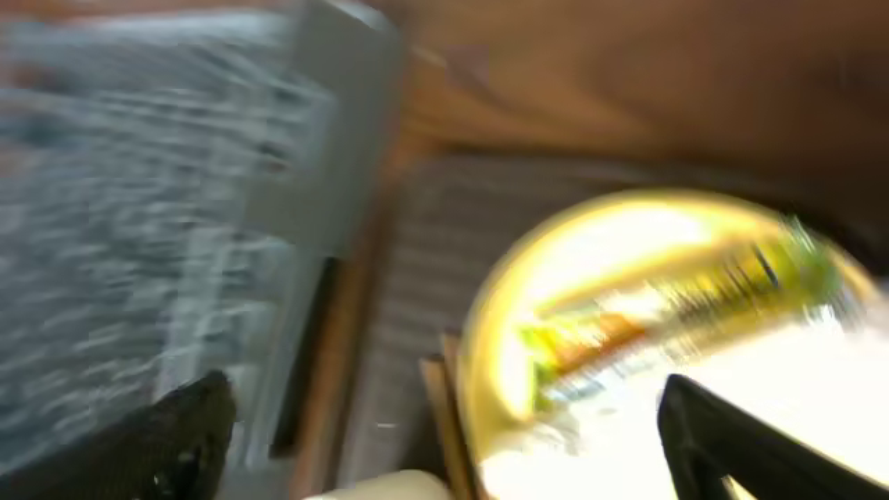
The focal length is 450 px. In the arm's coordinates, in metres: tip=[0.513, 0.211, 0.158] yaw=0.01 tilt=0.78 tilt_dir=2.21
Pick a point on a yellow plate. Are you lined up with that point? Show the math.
Yellow plate: pixel (634, 228)
Spot straight below the gripper: (594, 364)
Offset right in the picture: about 0.024 m
Offset up in the picture: about 0.066 m
Picture right, in the arm's axes = (cos(yaw), sin(yaw)) = (cos(0.01), sin(0.01)) = (1.000, 0.010)
Picture up, in the arm's axes = (-sin(yaw), cos(yaw)) = (-0.010, 1.000)
Move = offset right * picture right + offset up * picture up = 0.024 * (1.000, 0.010) + 0.066 * (-0.010, 1.000) = (0.023, 0.066) m
Goal = tip + move = (0.513, 0.211) + (0.023, 0.066) = (0.536, 0.277) m
Length of the move = sqrt(0.023^2 + 0.066^2) = 0.070 m
Lined up (within 0.02 m)? 0.070 >= 0.02, so no
